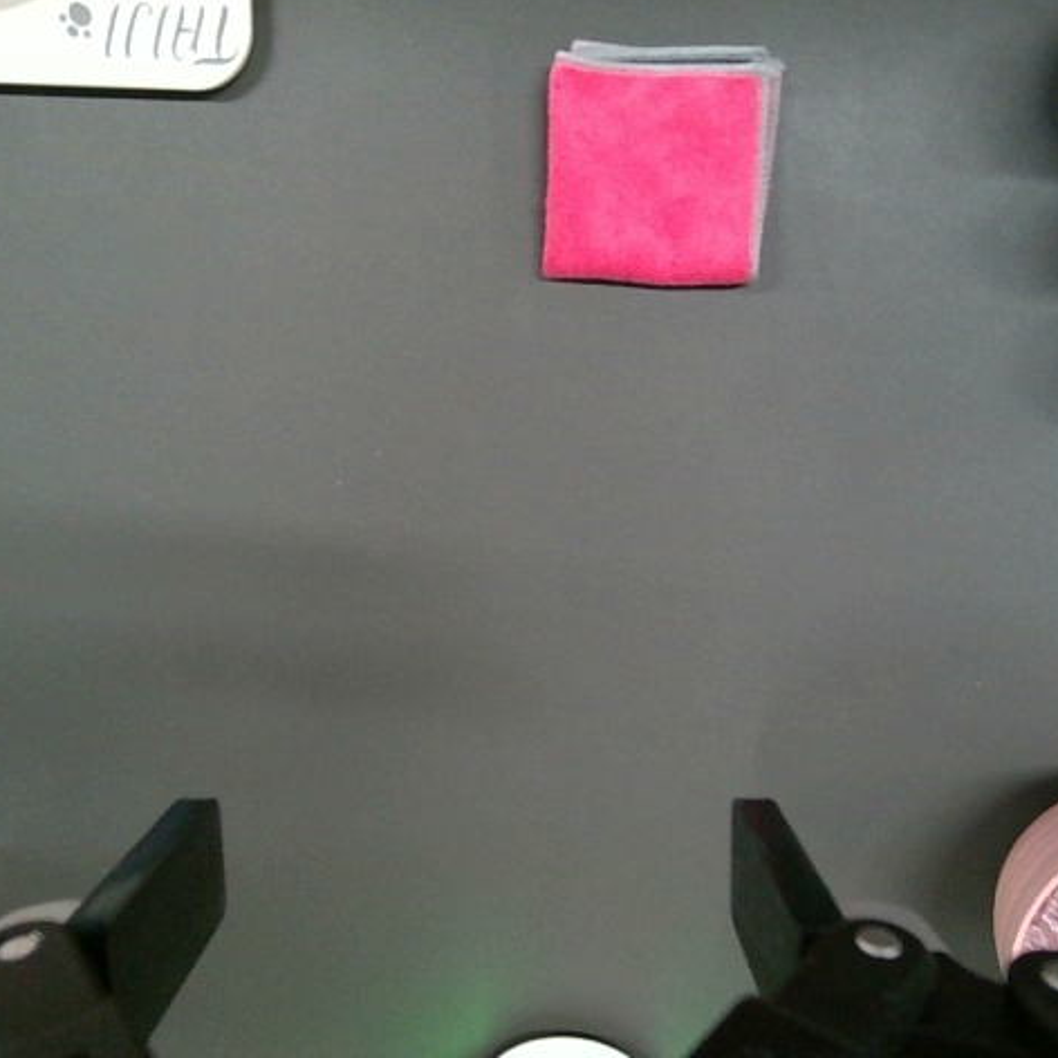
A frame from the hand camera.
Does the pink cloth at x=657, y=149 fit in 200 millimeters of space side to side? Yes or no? yes
